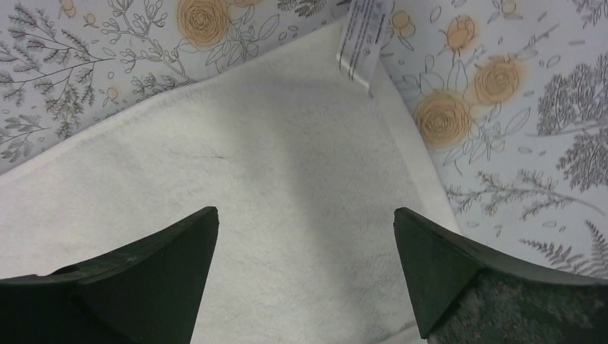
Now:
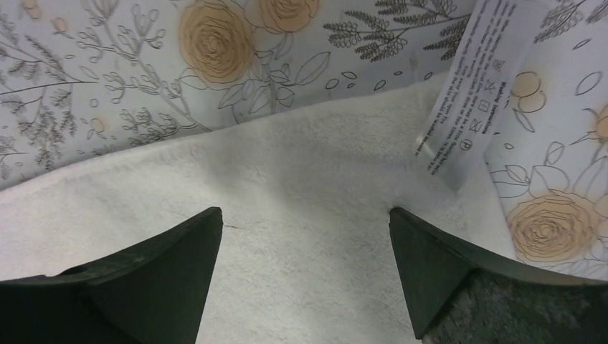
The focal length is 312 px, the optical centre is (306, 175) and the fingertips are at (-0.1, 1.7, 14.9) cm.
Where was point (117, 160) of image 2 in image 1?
[128, 115]
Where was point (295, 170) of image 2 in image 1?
[263, 101]
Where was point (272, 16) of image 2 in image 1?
out of view
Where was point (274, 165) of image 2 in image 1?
[248, 100]
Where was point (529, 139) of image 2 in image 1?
[412, 56]
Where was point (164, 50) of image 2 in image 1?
[166, 27]
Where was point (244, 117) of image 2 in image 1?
[224, 69]
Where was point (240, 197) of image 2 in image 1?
[225, 130]
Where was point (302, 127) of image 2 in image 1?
[266, 67]
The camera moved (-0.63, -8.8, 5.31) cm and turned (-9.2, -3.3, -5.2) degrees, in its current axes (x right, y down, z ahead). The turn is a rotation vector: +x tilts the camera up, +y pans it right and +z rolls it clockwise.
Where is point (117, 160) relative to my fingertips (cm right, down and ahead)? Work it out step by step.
Match in image 1: (128, 115)
Lens distortion: small
Without the rotation = (128, 115) rotated by (9.2, 3.3, 5.2) degrees = (152, 48)
Parallax in y = 48 − 160 = -112 px
Pixels from centre = 48 − 175 = -127 px
Depth = (focal length × move down − pixels from centre × move ahead) ÷ parallax = (312 × (-8.8) − (-127) × 5.31) ÷ (-112) = (-2745.6 − (-674.37)) ÷ (-112) = -2071.23 ÷ (-112) = 18.5 cm
Right of the camera = (x − centre x) × depth ÷ focal length = (117 − 306) × 18.5 ÷ 312 = -11.2 cm
Down from the camera = (y − centre y) × depth ÷ focal length = (160 − 175) × 18.5 ÷ 312 = -0.9 cm
From the fingertips = (right, down, depth) − fingertips = (-11.2, -0.9, 18.5) − (-0.1, 1.7, 14.9) = (-11.1, -2.6, 3.6) cm
Is that point where the fingertips would close? no
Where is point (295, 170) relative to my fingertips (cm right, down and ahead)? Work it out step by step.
Match in image 1: (263, 101)
Lens distortion: small
Without the rotation = (263, 101) rotated by (9.2, 3.3, 5.2) degrees = (289, 43)
Parallax in y = 43 − 170 = -127 px
Pixels from centre = 43 − 175 = -132 px
Depth = (focal length × move down − pixels from centre × move ahead) ÷ parallax = (312 × (-8.8) − (-132) × 5.31) ÷ (-127) = (-2745.6 − (-700.92)) ÷ (-127) = -2044.68 ÷ (-127) = 16.1 cm
Right of the camera = (x − centre x) × depth ÷ focal length = (295 − 306) × 16.1 ÷ 312 = -0.6 cm
Down from the camera = (y − centre y) × depth ÷ focal length = (170 − 175) × 16.1 ÷ 312 = -0.3 cm
From the fingertips = (right, down, depth) − fingertips = (-0.6, -0.3, 16.1) − (-0.1, 1.7, 14.9) = (-0.5, -2.0, 1.2) cm
Is that point where the fingertips would close? no
